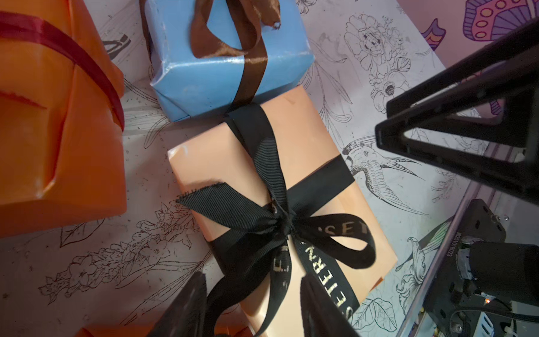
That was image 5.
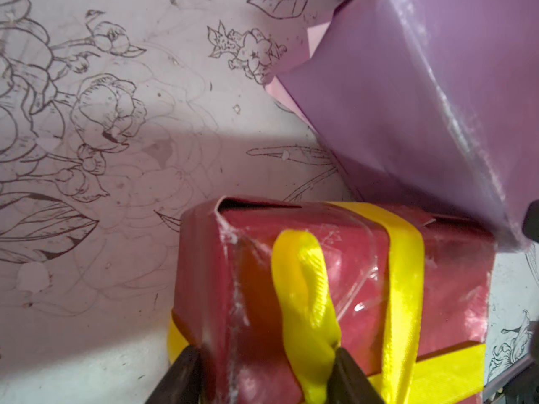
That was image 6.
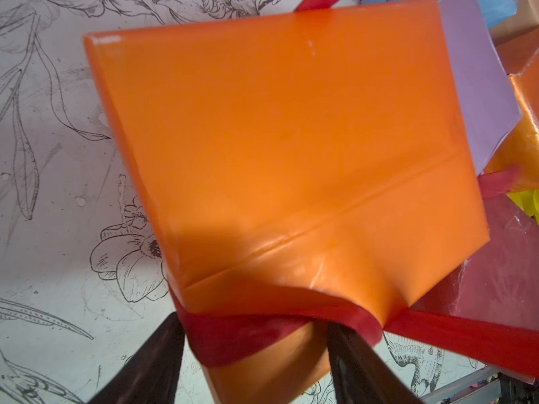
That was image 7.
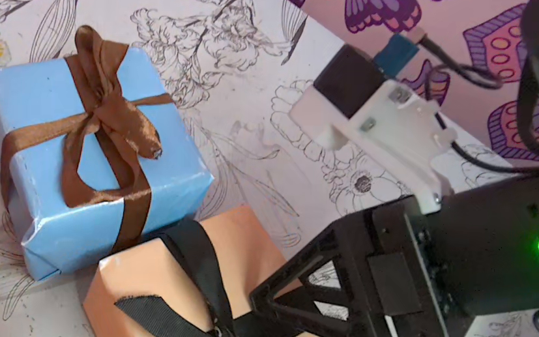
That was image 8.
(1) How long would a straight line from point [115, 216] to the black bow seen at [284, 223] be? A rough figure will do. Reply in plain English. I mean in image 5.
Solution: Taking depth into account, point [115, 216] and the black bow seen at [284, 223] are 145 millimeters apart.
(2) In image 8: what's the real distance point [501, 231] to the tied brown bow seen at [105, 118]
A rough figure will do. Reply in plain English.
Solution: The distance from point [501, 231] to the tied brown bow seen at [105, 118] is 217 millimeters.
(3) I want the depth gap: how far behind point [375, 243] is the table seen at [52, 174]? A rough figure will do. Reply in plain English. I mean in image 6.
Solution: The distance from the camera to the table seen at [52, 174] exceeds that to point [375, 243] by 21 millimeters.
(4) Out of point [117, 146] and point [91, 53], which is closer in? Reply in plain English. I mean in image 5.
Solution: Between point [117, 146] and point [91, 53], the lens is nearest to point [91, 53].
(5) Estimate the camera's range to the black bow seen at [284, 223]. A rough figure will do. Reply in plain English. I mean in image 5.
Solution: The photo places the black bow seen at [284, 223] at a depth of 138 millimeters.
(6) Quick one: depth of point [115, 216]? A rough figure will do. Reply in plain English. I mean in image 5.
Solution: Point [115, 216] sits 166 millimeters from the camera.
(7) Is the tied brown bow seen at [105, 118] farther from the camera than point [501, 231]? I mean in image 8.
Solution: yep
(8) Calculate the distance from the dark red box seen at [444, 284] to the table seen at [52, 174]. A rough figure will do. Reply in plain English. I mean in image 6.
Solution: The straight-line distance between the dark red box seen at [444, 284] and the table seen at [52, 174] is 166 millimeters.
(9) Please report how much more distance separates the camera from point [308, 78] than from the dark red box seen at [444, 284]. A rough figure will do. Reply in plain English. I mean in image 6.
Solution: Taking the dark red box seen at [444, 284] as the reference, point [308, 78] is farther away by 27 millimeters.
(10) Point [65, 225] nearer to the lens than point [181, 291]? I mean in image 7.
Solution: nope
